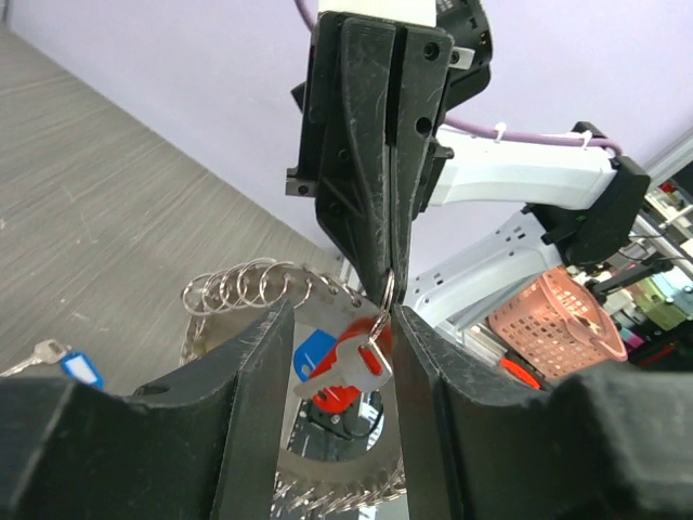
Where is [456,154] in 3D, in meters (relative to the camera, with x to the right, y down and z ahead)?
(0.088, -0.086, 0.339)

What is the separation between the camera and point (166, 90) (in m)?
0.739

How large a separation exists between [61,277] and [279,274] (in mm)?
391

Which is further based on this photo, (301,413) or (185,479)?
(301,413)

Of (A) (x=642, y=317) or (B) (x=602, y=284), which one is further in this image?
(A) (x=642, y=317)

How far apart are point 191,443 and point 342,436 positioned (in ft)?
1.723

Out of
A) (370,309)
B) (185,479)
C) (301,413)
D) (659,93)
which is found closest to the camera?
(185,479)

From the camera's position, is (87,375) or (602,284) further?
(602,284)

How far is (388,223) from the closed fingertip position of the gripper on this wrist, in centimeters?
5.1

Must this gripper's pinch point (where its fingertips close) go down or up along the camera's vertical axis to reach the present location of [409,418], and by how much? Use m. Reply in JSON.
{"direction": "down", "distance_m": 0.022}

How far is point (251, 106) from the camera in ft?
2.407

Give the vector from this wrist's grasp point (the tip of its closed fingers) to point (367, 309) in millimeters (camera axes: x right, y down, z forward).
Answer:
(11, 3, 32)

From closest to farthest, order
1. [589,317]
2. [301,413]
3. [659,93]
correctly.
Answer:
[301,413]
[659,93]
[589,317]

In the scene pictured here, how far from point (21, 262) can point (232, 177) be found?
39.4 cm

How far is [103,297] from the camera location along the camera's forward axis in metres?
0.474

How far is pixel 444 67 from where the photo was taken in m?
0.191

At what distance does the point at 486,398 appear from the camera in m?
0.066

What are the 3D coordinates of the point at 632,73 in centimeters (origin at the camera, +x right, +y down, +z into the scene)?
(42.7, -28.1, 62.6)

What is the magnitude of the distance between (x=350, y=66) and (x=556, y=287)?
105.4 cm

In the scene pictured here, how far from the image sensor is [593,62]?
626 mm

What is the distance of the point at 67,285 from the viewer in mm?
458

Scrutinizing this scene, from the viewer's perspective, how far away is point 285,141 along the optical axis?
75.9 cm

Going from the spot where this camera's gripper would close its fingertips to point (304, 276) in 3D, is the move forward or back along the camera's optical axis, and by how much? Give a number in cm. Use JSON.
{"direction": "forward", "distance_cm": 3.5}

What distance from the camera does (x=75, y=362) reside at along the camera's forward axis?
407 mm

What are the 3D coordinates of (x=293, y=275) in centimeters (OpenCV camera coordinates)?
(-2.3, 0.6, 18.6)

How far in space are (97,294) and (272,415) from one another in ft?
1.473

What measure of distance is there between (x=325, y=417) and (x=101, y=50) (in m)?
0.707
